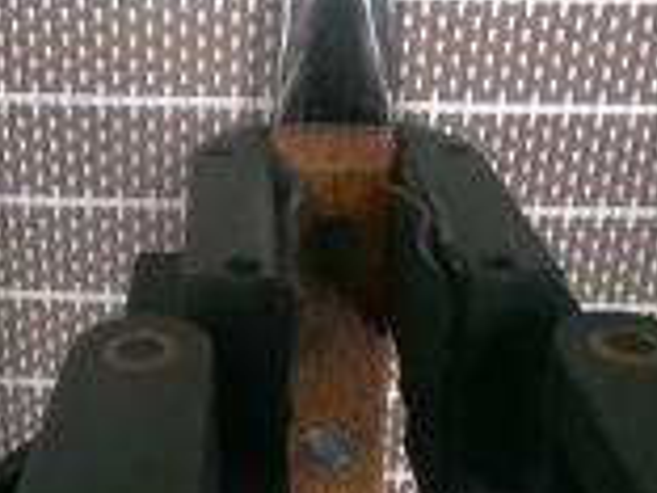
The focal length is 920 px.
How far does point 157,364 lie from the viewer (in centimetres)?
6.8

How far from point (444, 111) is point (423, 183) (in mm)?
18

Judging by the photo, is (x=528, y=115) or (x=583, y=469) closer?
(x=583, y=469)

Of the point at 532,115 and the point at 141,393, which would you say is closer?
the point at 141,393

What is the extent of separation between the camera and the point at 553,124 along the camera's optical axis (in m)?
0.110

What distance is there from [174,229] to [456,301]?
46 mm

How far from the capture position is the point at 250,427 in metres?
0.077

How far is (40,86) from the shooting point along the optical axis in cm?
10.3

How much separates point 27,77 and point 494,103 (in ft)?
0.179

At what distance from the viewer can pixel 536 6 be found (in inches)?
4.06

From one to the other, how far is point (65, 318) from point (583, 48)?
72mm

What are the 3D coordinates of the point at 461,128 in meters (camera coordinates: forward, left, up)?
(0.104, -0.015, 0.013)

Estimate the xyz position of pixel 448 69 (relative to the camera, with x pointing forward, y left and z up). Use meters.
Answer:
(0.102, -0.013, 0.020)

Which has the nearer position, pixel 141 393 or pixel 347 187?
pixel 141 393

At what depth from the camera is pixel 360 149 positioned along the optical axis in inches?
3.43

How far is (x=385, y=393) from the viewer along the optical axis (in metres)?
0.096

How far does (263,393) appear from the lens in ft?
0.248
